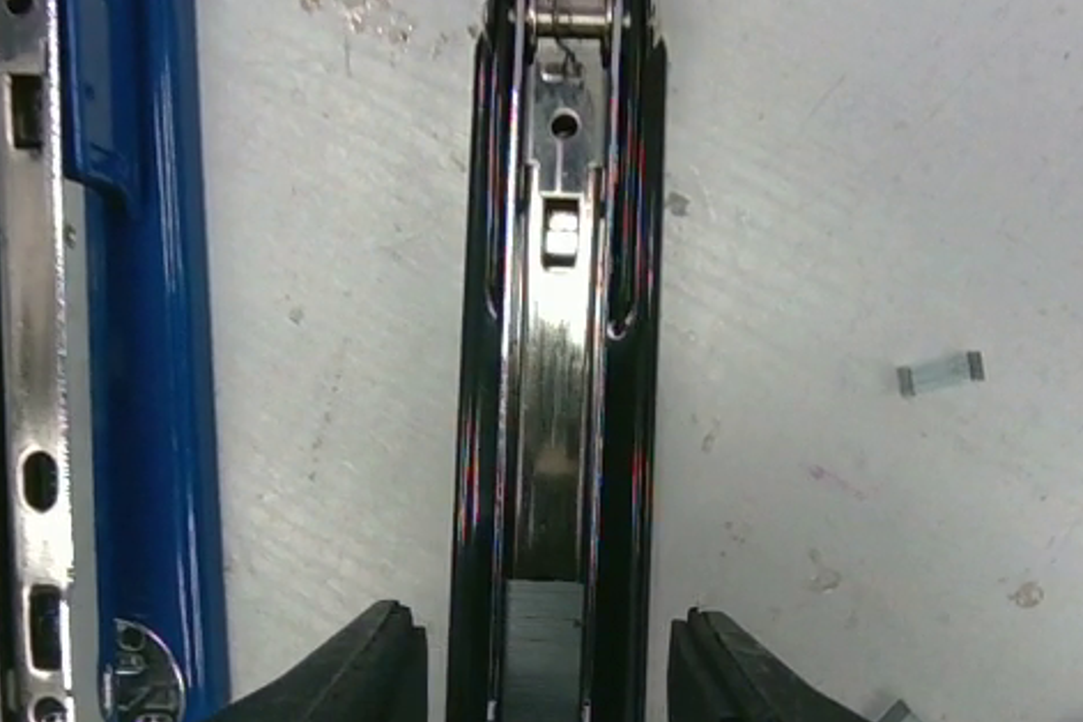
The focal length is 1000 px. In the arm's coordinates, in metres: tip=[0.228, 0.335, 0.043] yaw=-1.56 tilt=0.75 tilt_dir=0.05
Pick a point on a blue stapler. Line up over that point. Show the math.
Blue stapler: at (67, 21)
Spot straight below the gripper: (546, 616)
Offset right in the picture ~ -0.070 m
Offset up in the picture ~ 0.089 m
Picture right, in the arm's axes = (cos(yaw), sin(yaw)) = (cos(-1.56), sin(-1.56)) = (0.011, -1.000)
Picture up, in the arm's axes = (-sin(yaw), cos(yaw)) = (1.000, 0.011)
Move = offset right * picture right + offset up * picture up = -0.070 * (0.011, -1.000) + 0.089 * (1.000, 0.011) = (0.088, 0.071) m
Target = tip + move = (0.228, 0.335) + (0.088, 0.071) = (0.316, 0.406) m
Length of the move = sqrt(0.088**2 + 0.071**2) = 0.113 m
Lined up before moving (within 0.02 m)? 0.113 >= 0.02, so no
